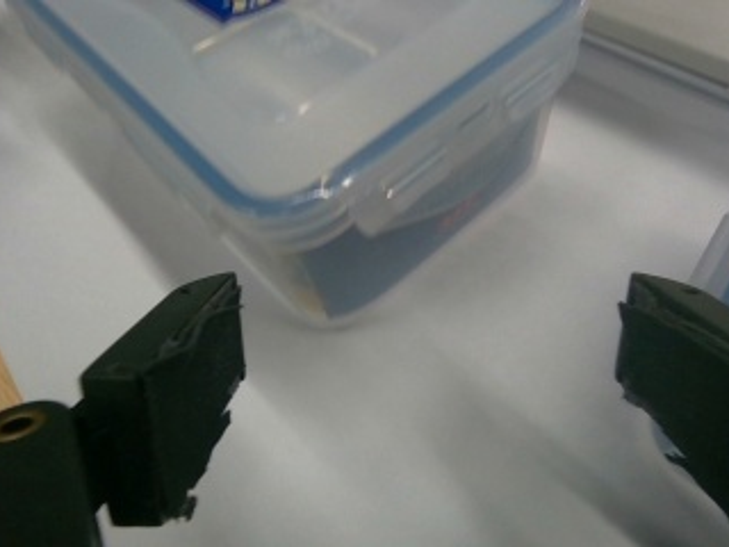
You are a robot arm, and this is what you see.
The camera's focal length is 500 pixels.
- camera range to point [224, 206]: 115 mm
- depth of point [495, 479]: 139 mm
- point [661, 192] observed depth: 180 mm
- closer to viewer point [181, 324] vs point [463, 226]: Point [181, 324]
